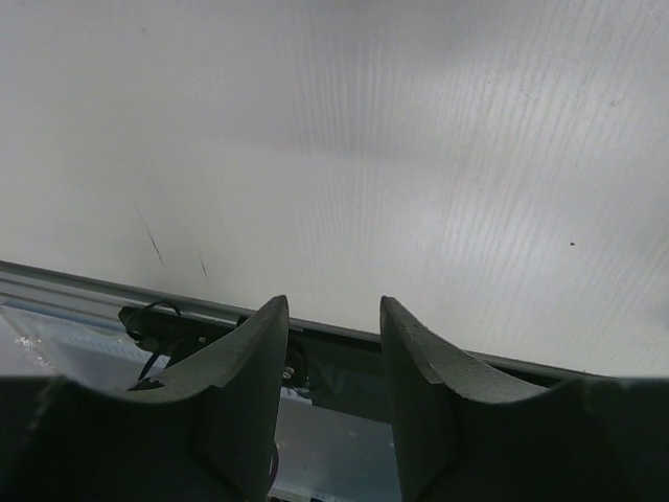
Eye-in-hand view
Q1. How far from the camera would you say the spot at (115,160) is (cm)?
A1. about 28.6 centimeters

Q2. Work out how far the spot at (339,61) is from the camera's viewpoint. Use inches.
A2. about 7.8 inches

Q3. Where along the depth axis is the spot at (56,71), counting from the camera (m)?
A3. about 0.247 meters

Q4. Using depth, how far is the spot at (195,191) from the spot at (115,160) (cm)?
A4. about 6.1 centimeters

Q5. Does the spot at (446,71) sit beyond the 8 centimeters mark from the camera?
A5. yep

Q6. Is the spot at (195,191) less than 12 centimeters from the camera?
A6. nope

